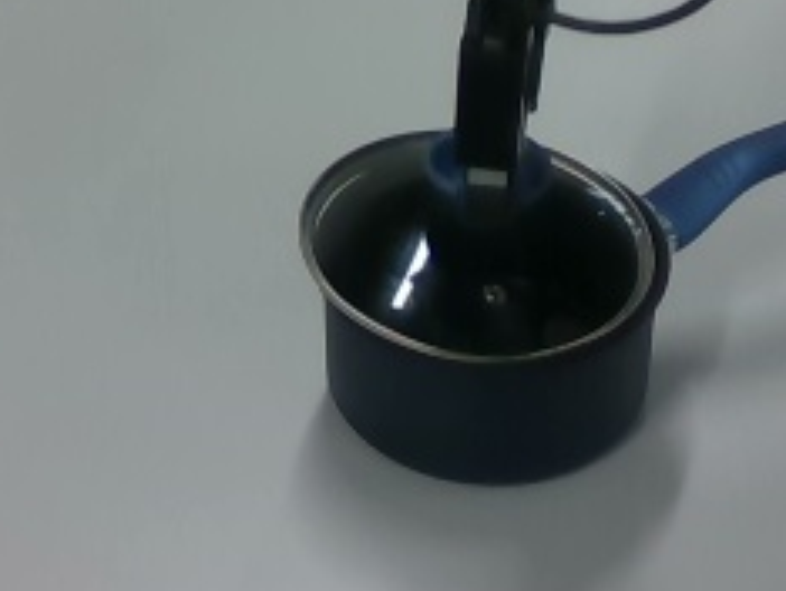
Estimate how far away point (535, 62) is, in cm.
86.2
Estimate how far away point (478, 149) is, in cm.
84.6
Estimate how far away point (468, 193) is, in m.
0.886
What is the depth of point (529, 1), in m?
0.845
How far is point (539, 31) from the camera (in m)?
0.863
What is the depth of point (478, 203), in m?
0.879
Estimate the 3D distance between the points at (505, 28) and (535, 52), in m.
0.030
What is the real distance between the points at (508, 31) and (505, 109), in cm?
3.3
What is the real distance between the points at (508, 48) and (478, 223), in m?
0.103
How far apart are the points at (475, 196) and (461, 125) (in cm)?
4.9
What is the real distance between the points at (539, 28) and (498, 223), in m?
0.087
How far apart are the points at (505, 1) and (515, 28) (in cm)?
1.2
